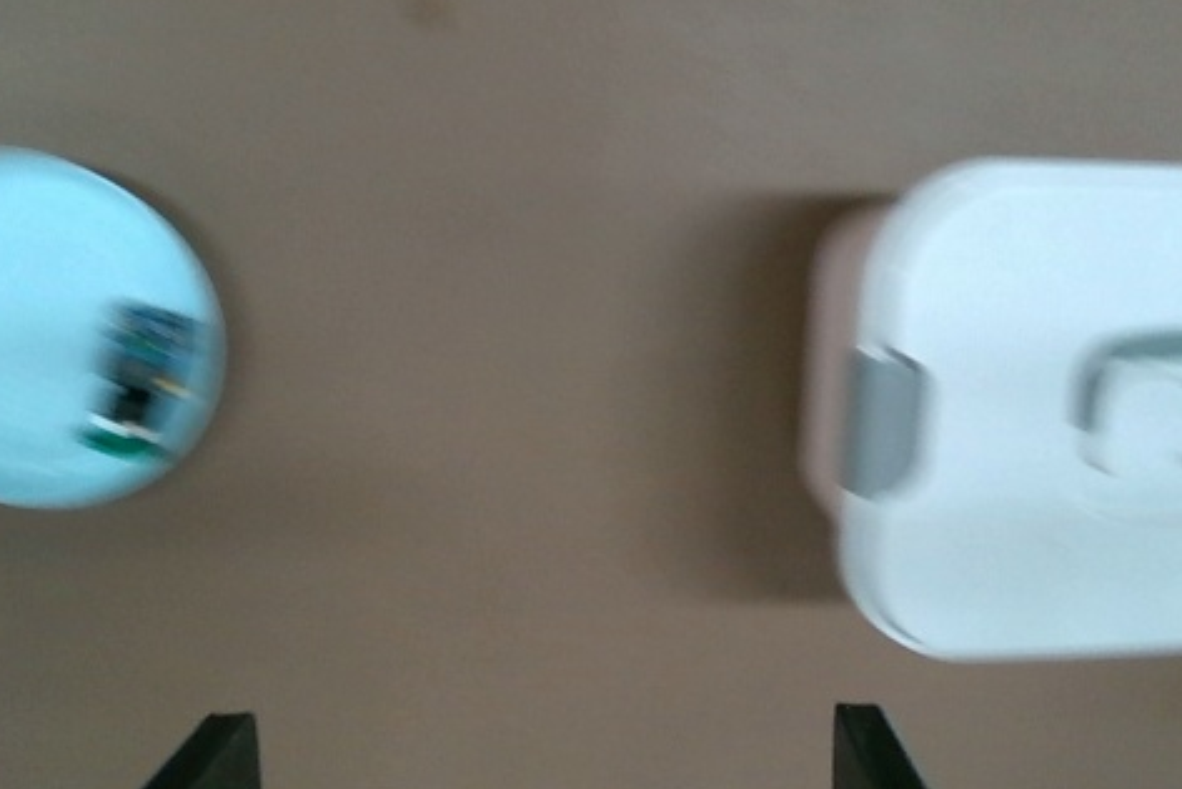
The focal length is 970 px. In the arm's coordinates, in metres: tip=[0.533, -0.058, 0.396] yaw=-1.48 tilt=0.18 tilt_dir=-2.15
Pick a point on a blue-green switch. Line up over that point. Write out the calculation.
Blue-green switch: at (146, 386)
Going straight down, the gripper lands at: (494, 329)
Gap right in the picture ≈ -0.182 m
Gap up in the picture ≈ -0.017 m
Picture right, in the arm's axes = (cos(yaw), sin(yaw)) = (cos(-1.48), sin(-1.48)) = (0.091, -0.996)
Picture up, in the arm's axes = (-sin(yaw), cos(yaw)) = (0.996, 0.091)
Move = gap right × picture right + gap up × picture up = -0.182 × (0.091, -0.996) + (-0.017) × (0.996, 0.091) = (-0.033, 0.180) m
Target = tip + move = (0.533, -0.058) + (-0.033, 0.180) = (0.500, 0.122) m
Length of the move = √((-0.033)² + 0.180²) = 0.183 m
Already lined up (within 0.02 m)? 0.183 ≥ 0.02, so no
